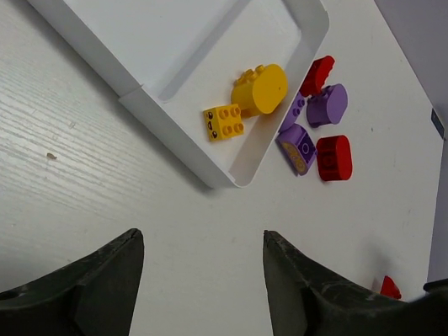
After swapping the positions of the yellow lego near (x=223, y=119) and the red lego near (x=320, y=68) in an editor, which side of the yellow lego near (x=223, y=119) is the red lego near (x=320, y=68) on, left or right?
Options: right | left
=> left
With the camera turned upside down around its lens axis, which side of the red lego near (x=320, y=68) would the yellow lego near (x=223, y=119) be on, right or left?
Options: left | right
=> right
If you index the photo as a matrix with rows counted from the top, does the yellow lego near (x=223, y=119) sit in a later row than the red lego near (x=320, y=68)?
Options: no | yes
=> yes
